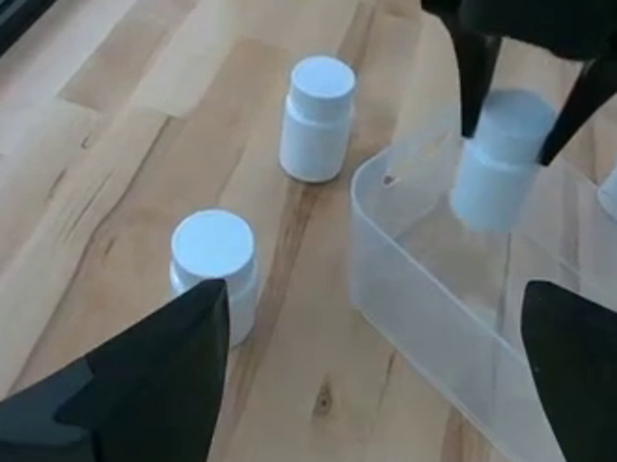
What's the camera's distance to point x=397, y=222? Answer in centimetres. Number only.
36.9
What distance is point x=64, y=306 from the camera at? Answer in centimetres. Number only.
32.8
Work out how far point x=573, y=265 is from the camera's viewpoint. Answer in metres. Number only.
0.368
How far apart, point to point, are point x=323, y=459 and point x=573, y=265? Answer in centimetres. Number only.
19.3
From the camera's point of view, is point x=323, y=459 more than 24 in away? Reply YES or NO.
NO
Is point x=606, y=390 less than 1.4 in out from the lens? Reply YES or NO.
NO
